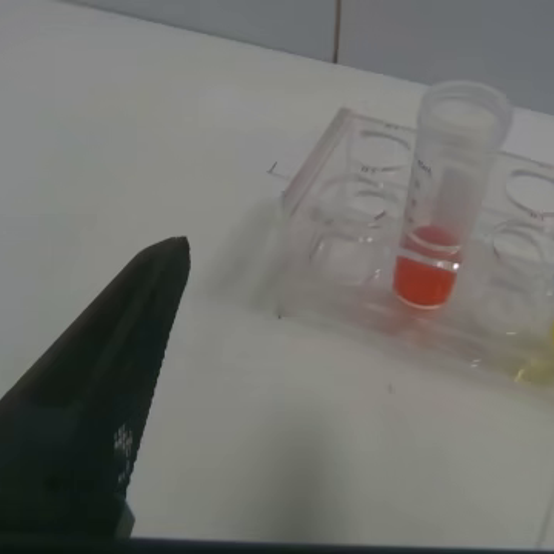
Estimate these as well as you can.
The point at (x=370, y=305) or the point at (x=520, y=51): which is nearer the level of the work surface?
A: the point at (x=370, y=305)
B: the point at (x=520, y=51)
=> A
